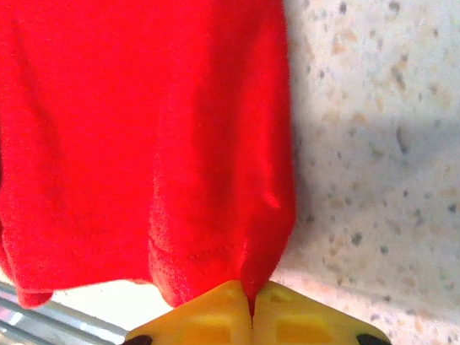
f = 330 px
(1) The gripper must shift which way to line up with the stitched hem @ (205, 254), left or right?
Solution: left
